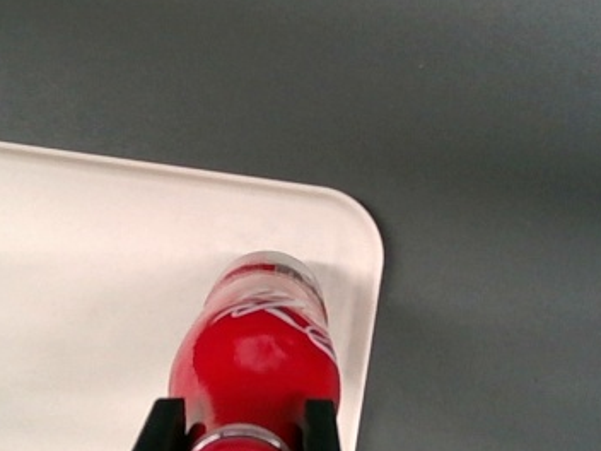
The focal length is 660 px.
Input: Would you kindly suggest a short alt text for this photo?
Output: Gripper with a bottle over a tray
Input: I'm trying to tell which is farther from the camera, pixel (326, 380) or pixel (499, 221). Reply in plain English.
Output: Between pixel (326, 380) and pixel (499, 221), the greater distance from the camera belongs to pixel (499, 221).
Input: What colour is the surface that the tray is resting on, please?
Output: The surface under the tray is dark grey.
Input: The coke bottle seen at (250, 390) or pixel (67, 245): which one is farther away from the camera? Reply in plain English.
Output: Between the coke bottle seen at (250, 390) and pixel (67, 245), the more distant from the lens is pixel (67, 245).
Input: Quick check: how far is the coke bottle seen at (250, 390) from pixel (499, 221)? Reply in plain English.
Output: A string stretched from the coke bottle seen at (250, 390) to pixel (499, 221) would measure 8.7 inches.
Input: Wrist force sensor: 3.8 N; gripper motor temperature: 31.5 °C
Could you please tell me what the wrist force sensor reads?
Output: 3.8 N
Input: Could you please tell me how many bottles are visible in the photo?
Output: One bottle
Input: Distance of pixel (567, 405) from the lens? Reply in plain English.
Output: By my estimate, pixel (567, 405) is 13.2 inches from the camera.
